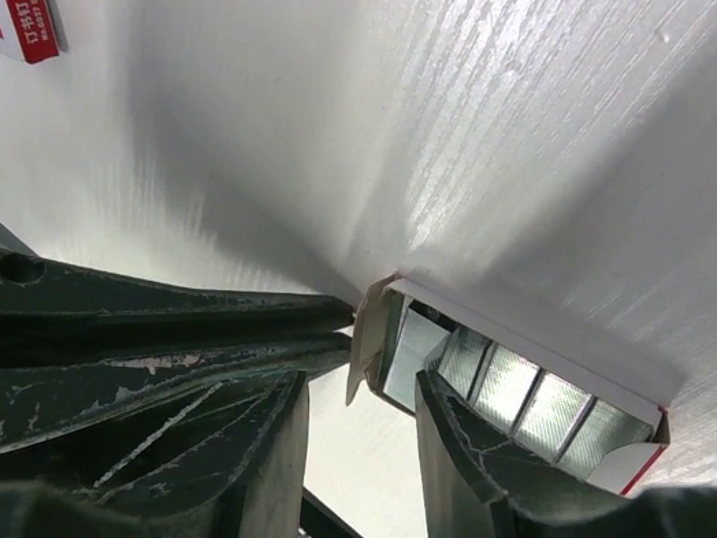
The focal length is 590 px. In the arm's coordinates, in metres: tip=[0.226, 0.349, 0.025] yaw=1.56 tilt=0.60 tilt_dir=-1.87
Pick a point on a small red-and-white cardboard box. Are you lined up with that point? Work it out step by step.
Small red-and-white cardboard box: pixel (538, 351)
Going straight down, the gripper lands at: (388, 348)
Gap right in the picture ≈ 0.037 m
Gap up in the picture ≈ 0.016 m
Picture right, in the arm's axes = (cos(yaw), sin(yaw)) = (cos(1.56), sin(1.56)) = (0.011, 1.000)
Picture up, in the arm's axes = (-sin(yaw), cos(yaw)) = (-1.000, 0.011)
Move = gap right * picture right + gap up * picture up = 0.037 * (0.011, 1.000) + 0.016 * (-1.000, 0.011) = (-0.016, 0.037) m
New position = tip + move = (0.226, 0.349) + (-0.016, 0.037) = (0.210, 0.386) m
Length of the move = sqrt((-0.016)^2 + 0.037^2) = 0.040 m
Lined up (within 0.02 m)? 0.040 >= 0.02, so no
